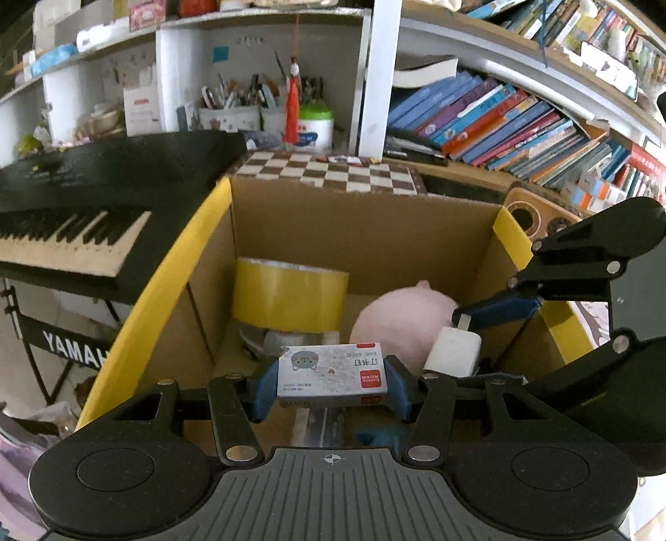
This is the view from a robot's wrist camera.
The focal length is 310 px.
Query: Can you see the pink plush toy? Answer yes or no.
Result: yes
Query: Is the open cardboard box near (358, 225) or point (232, 56) the nearer one?
Result: the open cardboard box near (358, 225)
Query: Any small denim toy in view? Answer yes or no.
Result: no
